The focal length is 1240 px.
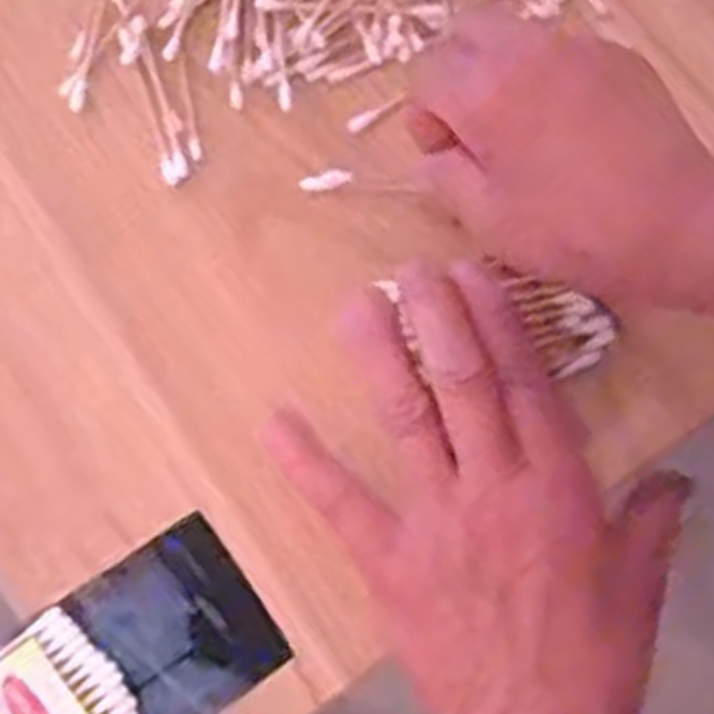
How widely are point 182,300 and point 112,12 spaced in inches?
4.79

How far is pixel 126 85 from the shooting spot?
0.475 meters

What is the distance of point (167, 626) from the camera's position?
42.3 centimetres

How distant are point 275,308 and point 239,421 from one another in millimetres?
43

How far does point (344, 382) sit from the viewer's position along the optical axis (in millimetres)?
442

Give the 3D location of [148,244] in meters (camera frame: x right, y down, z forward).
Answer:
(-0.076, -0.042, 0.458)

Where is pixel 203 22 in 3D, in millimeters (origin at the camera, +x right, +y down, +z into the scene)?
(-59, -130, 479)

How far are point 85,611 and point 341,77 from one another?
0.700 feet

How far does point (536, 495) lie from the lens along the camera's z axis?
40.4 centimetres

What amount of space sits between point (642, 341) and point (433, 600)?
0.121 m

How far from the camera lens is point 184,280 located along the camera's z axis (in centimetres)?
45.4

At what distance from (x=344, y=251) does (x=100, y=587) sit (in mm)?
143

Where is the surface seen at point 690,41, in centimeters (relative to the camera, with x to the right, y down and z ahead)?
(13.1, -12.4, 47.0)

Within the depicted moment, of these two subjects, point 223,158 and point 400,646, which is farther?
point 223,158

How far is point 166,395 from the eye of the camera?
1.455 feet

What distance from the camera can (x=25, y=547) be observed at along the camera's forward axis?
42.7 cm

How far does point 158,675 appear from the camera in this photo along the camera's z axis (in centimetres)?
41.7

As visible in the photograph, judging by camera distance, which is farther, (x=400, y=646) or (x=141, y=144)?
(x=141, y=144)

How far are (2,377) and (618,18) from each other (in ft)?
0.877

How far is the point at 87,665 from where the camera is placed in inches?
16.36
